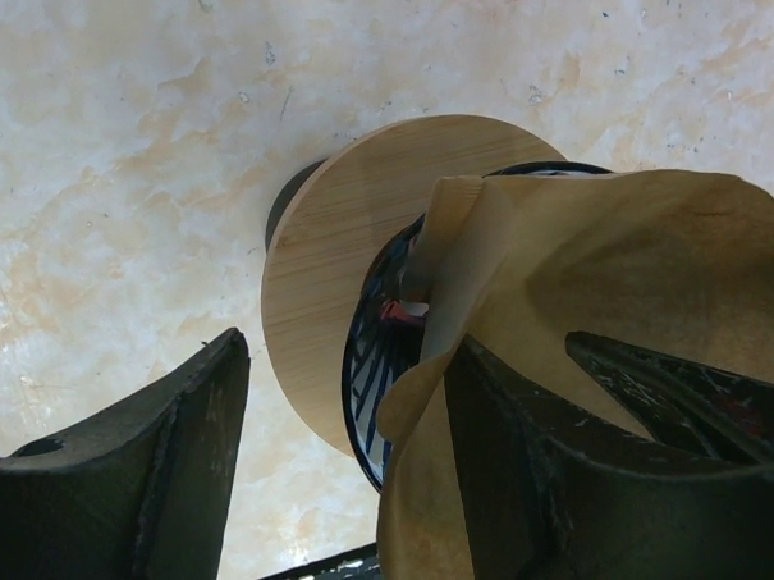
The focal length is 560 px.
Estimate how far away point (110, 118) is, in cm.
27.4
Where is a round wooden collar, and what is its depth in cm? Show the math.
Pixel: (361, 199)
Edges: (280, 382), (472, 117)
Apparent size = sqrt((472 - 280)^2 + (382 - 117)^2) = 327 px
Actual size: about 10.0 cm
Depth = focal length * actual size / apparent size = 560 * 10.0 / 327 = 17.1 cm
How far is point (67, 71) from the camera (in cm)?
26.5
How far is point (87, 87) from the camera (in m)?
0.269
